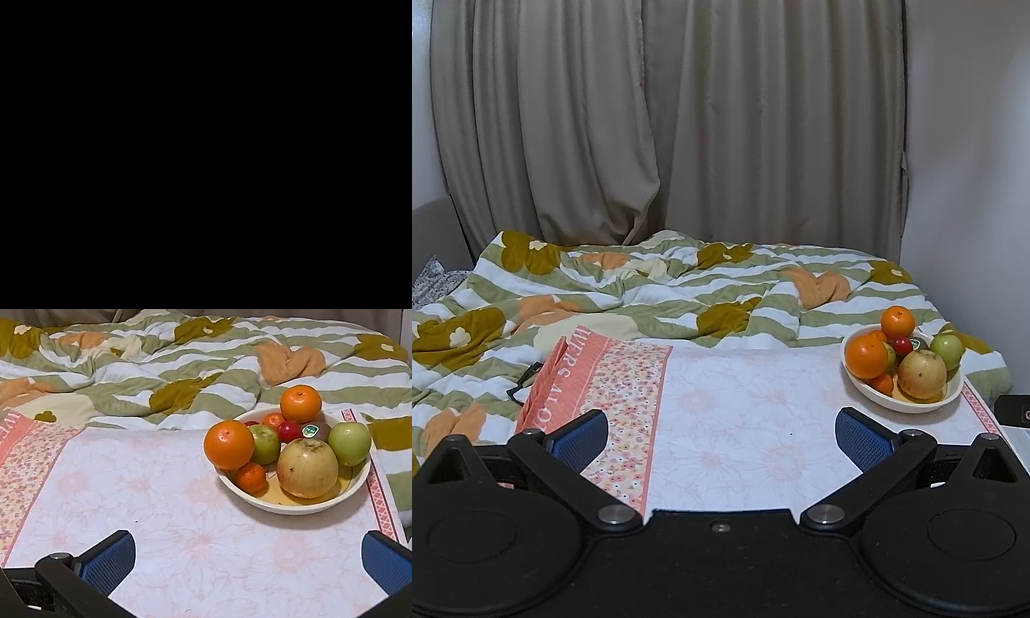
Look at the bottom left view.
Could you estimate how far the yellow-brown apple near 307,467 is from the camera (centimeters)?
39.1
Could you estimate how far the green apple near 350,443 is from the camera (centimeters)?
41.4
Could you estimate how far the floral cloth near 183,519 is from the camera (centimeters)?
41.0
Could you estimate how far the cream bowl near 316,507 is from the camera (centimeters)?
37.8
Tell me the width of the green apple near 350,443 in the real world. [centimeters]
5.3
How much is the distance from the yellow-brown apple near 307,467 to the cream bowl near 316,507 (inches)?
1.8
